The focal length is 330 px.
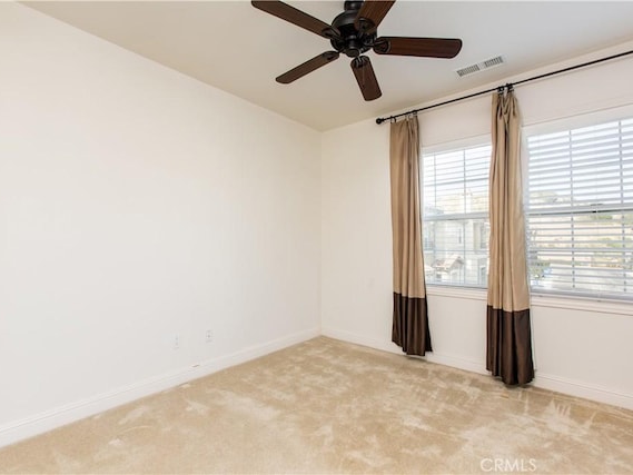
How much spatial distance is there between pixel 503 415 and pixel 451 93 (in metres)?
2.82

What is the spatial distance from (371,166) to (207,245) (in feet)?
6.73

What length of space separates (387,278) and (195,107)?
264cm

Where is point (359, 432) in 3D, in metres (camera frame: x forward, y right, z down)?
(2.09, 0.28, 1.24)

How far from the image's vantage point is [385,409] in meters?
2.36

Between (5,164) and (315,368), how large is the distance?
278 cm

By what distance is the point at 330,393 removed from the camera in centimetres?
263

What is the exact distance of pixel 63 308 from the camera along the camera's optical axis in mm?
2242

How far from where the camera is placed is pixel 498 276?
2792 millimetres

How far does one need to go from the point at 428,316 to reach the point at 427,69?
2.32 metres

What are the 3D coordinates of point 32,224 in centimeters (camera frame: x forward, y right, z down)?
(212, -181, -9)

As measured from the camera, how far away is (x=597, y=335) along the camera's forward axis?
2.49m

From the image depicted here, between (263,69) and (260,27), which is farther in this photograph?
(263,69)

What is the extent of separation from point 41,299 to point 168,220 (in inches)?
39.4

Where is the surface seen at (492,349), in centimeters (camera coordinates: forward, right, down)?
(284, 154, 98)

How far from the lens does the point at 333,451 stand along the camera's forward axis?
190 centimetres

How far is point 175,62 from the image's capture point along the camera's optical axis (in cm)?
273

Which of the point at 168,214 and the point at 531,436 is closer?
the point at 531,436

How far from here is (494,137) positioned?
285 centimetres

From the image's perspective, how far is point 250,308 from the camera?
3472 mm
